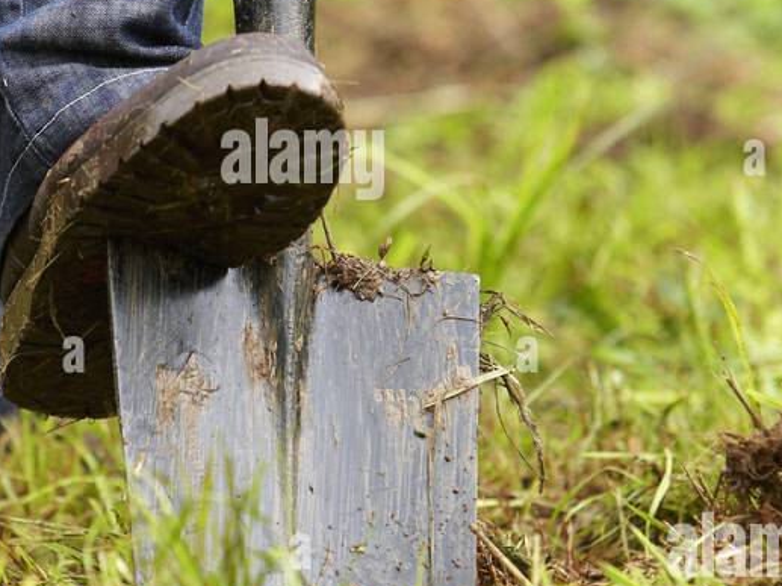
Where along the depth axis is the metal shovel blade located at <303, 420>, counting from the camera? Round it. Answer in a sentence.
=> The distance from the camera to the metal shovel blade located at <303, 420> comes out to 5 feet.
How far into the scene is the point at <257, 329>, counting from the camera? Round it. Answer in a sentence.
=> From the viewpoint of this photo, the point at <257, 329> is 5 feet away.
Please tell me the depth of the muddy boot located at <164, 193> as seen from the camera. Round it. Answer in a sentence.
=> In camera coordinates, the muddy boot located at <164, 193> has a depth of 5 feet.
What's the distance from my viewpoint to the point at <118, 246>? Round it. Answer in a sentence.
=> In this image, the depth of the point at <118, 246> is roughly 5 feet.
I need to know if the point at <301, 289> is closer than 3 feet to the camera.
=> no
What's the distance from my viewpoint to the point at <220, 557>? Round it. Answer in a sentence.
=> The camera is separated from the point at <220, 557> by 5 feet.
